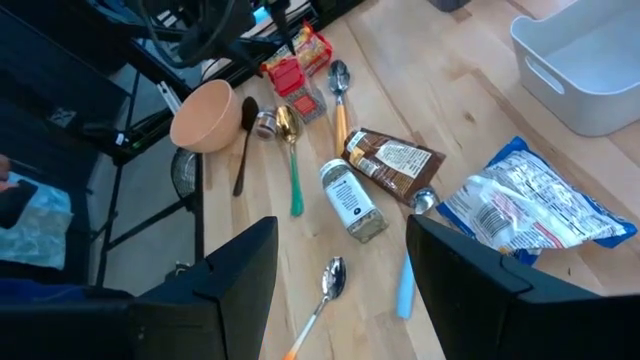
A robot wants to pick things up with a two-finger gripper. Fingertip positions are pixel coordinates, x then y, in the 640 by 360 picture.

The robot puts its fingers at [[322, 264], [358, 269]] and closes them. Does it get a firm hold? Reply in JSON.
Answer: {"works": true}

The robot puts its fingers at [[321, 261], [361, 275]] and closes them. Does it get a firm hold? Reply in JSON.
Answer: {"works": true}

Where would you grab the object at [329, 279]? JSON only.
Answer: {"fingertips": [[320, 273], [353, 284]]}

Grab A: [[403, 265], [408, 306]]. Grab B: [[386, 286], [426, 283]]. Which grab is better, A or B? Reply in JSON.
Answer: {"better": "B", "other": "too_narrow"}

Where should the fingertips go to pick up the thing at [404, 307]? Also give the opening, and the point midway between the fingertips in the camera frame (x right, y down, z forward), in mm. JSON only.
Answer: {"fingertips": [[390, 288], [424, 292]], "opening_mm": 37, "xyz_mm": [96, 122, 352]}

